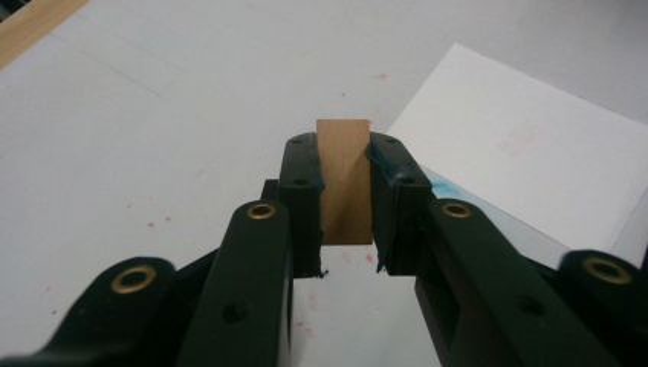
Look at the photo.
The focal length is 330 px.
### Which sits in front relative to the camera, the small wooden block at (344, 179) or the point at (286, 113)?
The small wooden block at (344, 179).

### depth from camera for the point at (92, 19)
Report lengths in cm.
Approximately 32.0 centimeters.

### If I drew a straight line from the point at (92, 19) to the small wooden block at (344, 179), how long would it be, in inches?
Approximately 14.0 inches.

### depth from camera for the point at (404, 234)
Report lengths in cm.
Approximately 8.5 centimeters.

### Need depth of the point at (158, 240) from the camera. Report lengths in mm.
Approximately 216 millimeters.

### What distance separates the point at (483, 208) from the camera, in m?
Approximately 0.209 meters.

